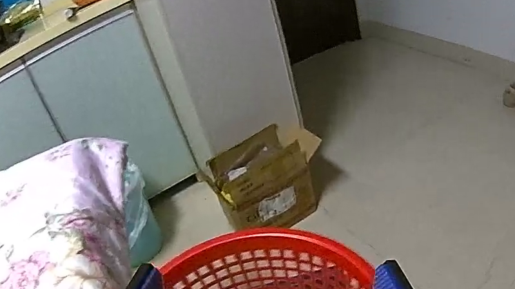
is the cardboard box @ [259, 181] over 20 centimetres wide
Yes.

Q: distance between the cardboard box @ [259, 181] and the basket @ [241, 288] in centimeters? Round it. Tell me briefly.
77 centimetres or so.

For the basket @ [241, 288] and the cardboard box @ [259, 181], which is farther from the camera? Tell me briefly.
Farther: the cardboard box

